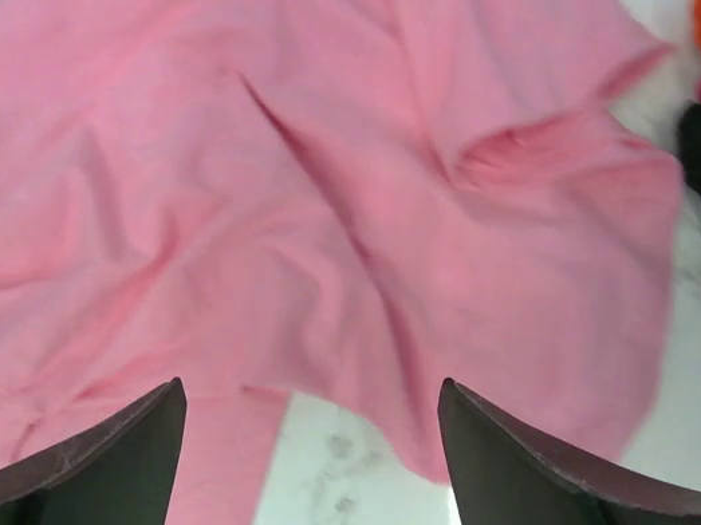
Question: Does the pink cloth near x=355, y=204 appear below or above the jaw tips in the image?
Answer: Above.

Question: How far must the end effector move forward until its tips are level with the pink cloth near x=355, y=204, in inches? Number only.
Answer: 6.0

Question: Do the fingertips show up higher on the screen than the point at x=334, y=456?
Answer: Yes.

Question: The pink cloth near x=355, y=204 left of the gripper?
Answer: No.

